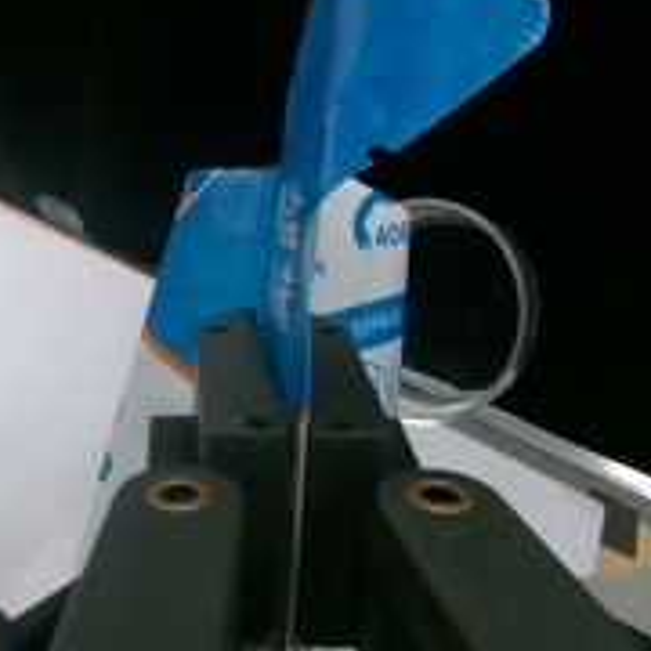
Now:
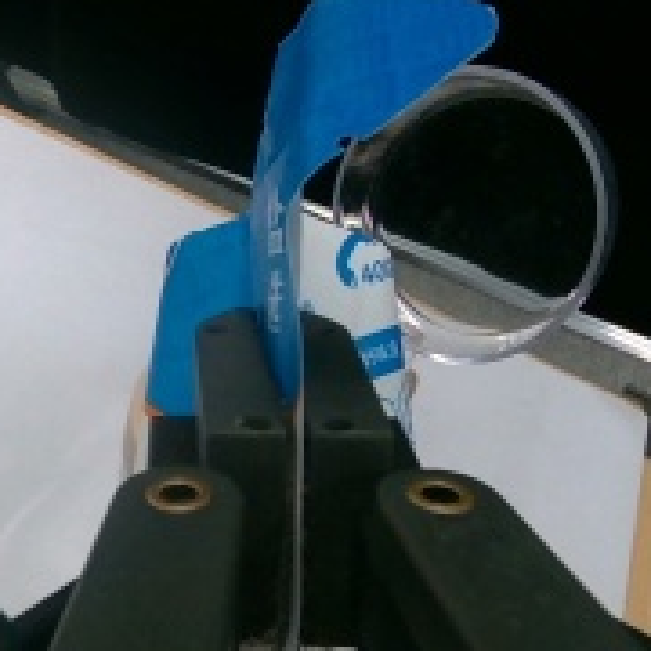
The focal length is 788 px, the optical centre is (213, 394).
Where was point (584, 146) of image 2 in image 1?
[510, 258]
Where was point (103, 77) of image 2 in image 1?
[125, 209]
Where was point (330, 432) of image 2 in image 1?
on the gripper
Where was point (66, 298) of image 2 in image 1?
[96, 381]
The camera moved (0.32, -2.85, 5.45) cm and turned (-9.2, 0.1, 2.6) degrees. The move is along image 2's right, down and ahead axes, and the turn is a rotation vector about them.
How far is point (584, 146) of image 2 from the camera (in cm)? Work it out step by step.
Match in image 1: (510, 258)
Lens distortion: small
Corrected for the turn = (510, 258) rotated by (9.2, -0.1, -2.6) degrees = (512, 109)
Disparity in x = 512 - 584 = -72 px
Pixels from centre = 512 - 213 = 299 px
Depth = (focal length * move right - pixels from centre * move ahead) / disparity = (788 * 0.32 - 299 * 5.45) / (-72) = (252.16 - 1629.55) / (-72) = -1377.39 / (-72) = 19.1 cm
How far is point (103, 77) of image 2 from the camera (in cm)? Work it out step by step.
Match in image 1: (125, 209)
Lens distortion: small
Corrected for the turn = (125, 209) rotated by (9.2, -0.1, -2.6) degrees = (107, 74)
Disparity in x = 107 - 103 = 4 px, too small to triangulate
Depth by eye: about 142.2 cm
